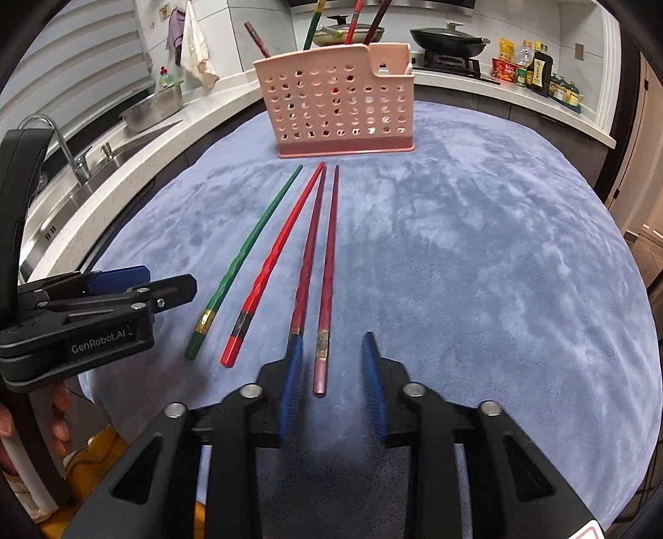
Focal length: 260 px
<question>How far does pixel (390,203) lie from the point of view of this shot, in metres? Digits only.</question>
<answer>0.225</answer>
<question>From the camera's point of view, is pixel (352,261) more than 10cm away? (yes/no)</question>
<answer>yes</answer>
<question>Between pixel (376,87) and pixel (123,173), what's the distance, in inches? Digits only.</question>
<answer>17.1</answer>
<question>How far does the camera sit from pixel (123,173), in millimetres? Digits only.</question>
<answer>315</answer>
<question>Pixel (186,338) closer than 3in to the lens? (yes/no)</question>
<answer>no</answer>
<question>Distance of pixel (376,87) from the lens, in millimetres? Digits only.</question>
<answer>227</answer>
